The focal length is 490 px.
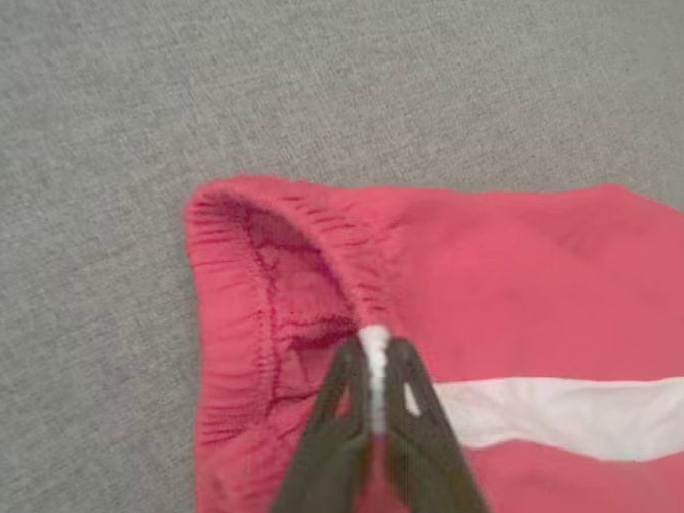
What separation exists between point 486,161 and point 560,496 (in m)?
0.120

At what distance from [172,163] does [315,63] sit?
5.7 cm

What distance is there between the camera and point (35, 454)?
10.9 centimetres

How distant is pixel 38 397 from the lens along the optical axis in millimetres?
112

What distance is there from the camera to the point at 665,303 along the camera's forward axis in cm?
19.0

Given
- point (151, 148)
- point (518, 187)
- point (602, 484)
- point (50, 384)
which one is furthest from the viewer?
point (518, 187)

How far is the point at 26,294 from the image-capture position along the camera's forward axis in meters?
0.115

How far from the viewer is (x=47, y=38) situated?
0.426 feet

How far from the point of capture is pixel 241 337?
0.415ft

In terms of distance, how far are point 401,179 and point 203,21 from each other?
0.242 feet

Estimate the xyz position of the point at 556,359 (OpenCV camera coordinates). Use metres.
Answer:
(0.072, 0.034, 0.159)

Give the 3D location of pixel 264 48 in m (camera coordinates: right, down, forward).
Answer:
(-0.023, -0.061, 0.155)

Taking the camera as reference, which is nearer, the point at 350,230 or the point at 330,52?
the point at 350,230

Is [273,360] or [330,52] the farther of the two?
[330,52]

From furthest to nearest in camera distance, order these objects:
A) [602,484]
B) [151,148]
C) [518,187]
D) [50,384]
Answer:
[518,187], [602,484], [151,148], [50,384]

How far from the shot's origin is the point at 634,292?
18.2cm

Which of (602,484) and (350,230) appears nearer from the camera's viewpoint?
(350,230)

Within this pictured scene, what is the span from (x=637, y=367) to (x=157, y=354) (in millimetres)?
163

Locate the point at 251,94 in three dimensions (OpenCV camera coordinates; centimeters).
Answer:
(-2.6, -4.6, 14.9)

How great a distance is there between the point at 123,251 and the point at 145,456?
50mm

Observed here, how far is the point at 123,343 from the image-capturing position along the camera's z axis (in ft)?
0.397

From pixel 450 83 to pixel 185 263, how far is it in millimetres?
116

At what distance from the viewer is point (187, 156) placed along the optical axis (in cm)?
13.7
